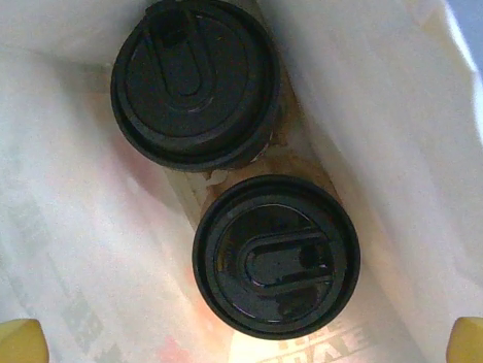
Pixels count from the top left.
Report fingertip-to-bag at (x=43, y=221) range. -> roughly 9.9cm
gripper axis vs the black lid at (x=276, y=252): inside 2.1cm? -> no
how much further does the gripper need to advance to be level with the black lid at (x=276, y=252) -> roughly 9.9cm
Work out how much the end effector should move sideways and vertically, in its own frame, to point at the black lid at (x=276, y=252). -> 1.6cm right, then 4.5cm down
